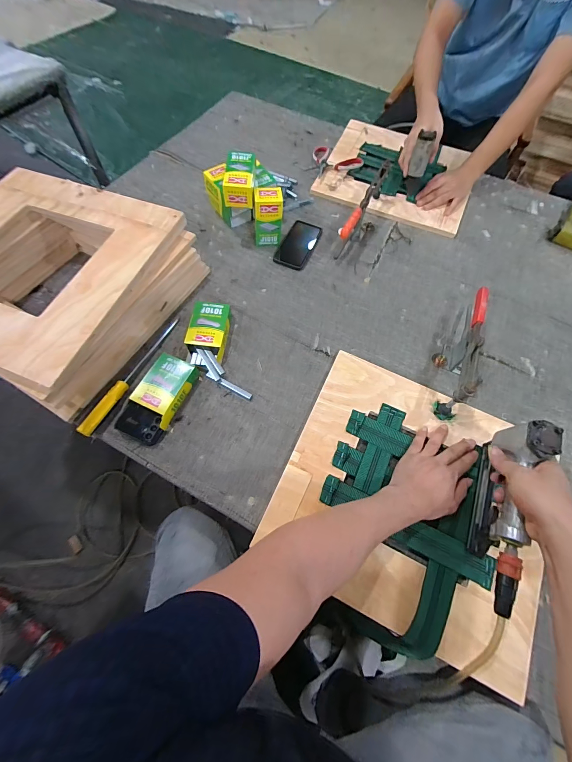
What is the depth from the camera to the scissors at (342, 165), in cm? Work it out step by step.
Opposite edges: (314, 163), (362, 158)
Real size across the line of sight ≈ 14.2 cm
Size in pixels = √((362 − 314)² + (163 − 158)²) = 48 px
Focal length ≈ 310 px
Distance = focal length × real size / size in pixels = 310 × 14.2 / 48 = 91.7 cm
